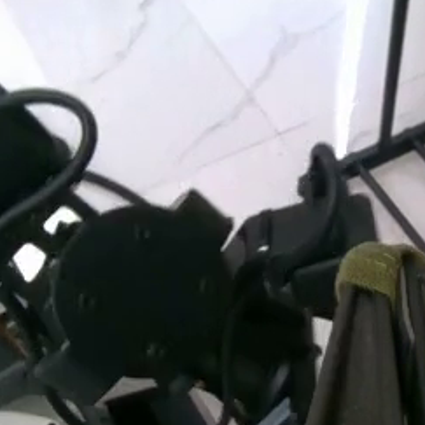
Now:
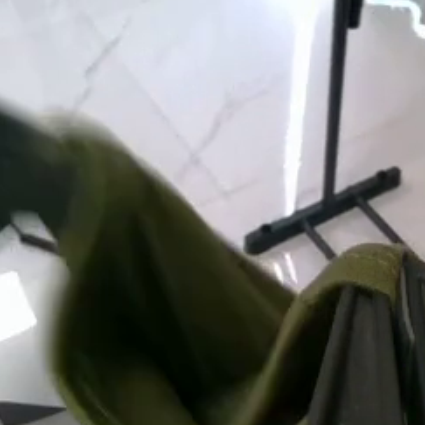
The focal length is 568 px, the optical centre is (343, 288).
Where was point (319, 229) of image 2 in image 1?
[373, 173]
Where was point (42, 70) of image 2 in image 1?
[97, 3]
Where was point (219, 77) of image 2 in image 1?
[275, 12]
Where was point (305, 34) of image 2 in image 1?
out of view
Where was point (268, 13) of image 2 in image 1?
out of view
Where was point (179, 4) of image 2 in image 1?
out of view
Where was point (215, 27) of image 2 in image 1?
out of view
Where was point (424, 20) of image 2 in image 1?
out of view
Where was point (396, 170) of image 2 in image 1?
out of view
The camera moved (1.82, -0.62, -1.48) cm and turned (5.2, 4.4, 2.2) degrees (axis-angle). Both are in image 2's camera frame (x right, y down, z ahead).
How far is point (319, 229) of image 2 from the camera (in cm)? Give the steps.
Same point in image 1: (373, 173)
Lens distortion: small
Without the rotation = (373, 173) rotated by (-5.2, -4.4, -2.2) degrees = (326, 226)
Disparity in x = 326 − 319 = 7 px, too small to triangulate
Depth ≈ 124.6 cm
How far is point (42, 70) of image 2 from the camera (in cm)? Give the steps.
Same point in image 1: (97, 3)
Lens distortion: too large to triangulate
Depth ≈ 147.3 cm
